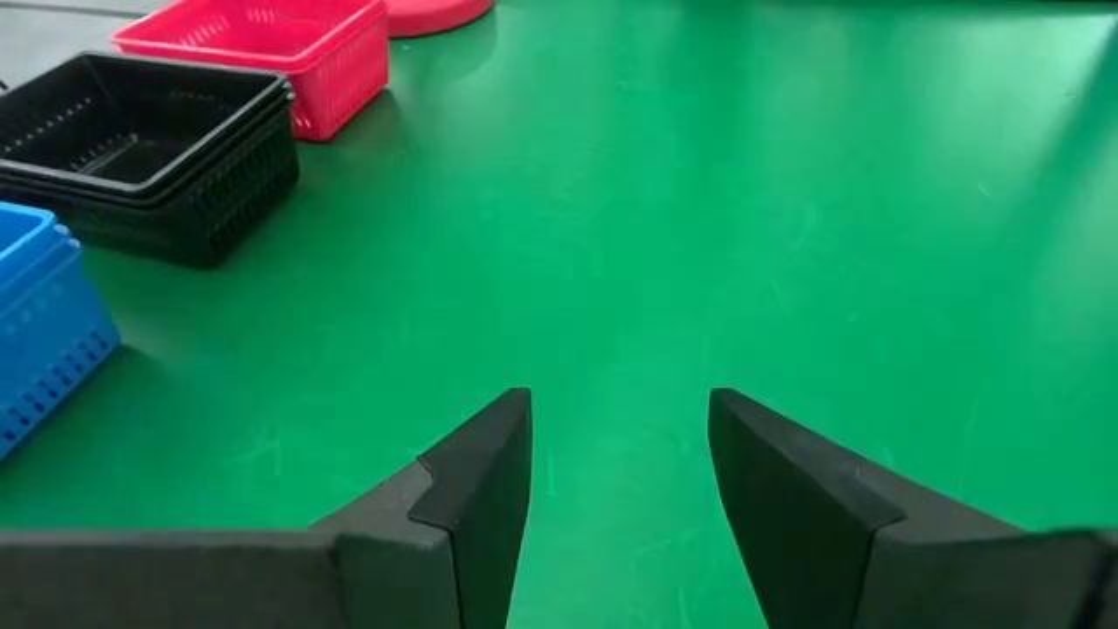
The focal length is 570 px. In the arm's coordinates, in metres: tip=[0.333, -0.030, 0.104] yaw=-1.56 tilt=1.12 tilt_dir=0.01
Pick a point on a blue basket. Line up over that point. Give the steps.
Blue basket: pixel (60, 334)
Going straight down, the gripper lands at: (599, 606)
Gap right in the image ~ -0.233 m
Gap up in the image ~ 0.105 m
Image right, in the arm's axes = (cos(yaw), sin(yaw)) = (cos(-1.56), sin(-1.56)) = (0.011, -1.000)
Image up, in the arm's axes = (-sin(yaw), cos(yaw)) = (1.000, 0.011)
Move = gap right * image right + gap up * image up = -0.233 * (0.011, -1.000) + 0.105 * (1.000, 0.011) = (0.102, 0.234) m
Goal = tip + move = (0.333, -0.030) + (0.102, 0.234) = (0.435, 0.204) m
Length of the move = sqrt(0.102**2 + 0.234**2) = 0.255 m
Already lined up (within 0.02 m)? 0.255 >= 0.02, so no
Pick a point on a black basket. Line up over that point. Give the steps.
Black basket: pixel (149, 142)
Going straight down, the gripper lands at: (599, 606)
Gap right in the image ~ -0.295 m
Gap up in the image ~ 0.292 m
Image right, in the arm's axes = (cos(yaw), sin(yaw)) = (cos(-1.56), sin(-1.56)) = (0.011, -1.000)
Image up, in the arm's axes = (-sin(yaw), cos(yaw)) = (1.000, 0.011)
Move = gap right * image right + gap up * image up = -0.295 * (0.011, -1.000) + 0.292 * (1.000, 0.011) = (0.289, 0.298) m
Goal = tip + move = (0.333, -0.030) + (0.289, 0.298) = (0.622, 0.268) m
Length of the move = sqrt(0.289**2 + 0.298**2) = 0.415 m
Already lined up (within 0.02 m)? 0.415 >= 0.02, so no
